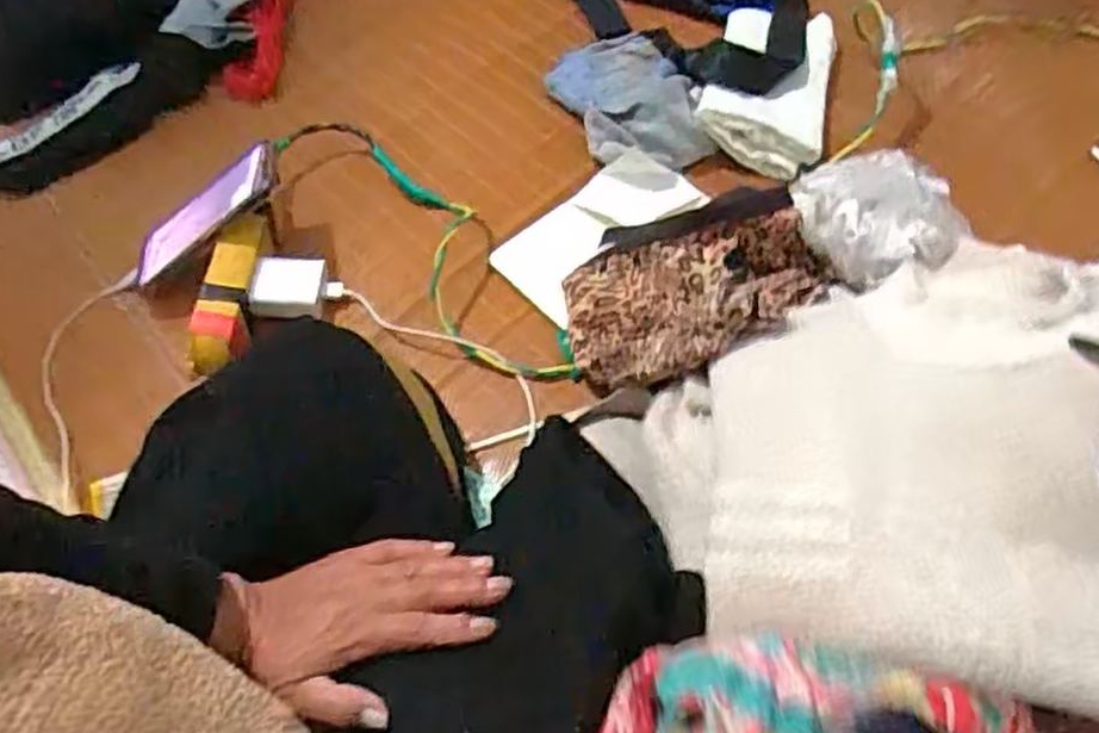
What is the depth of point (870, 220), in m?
0.66
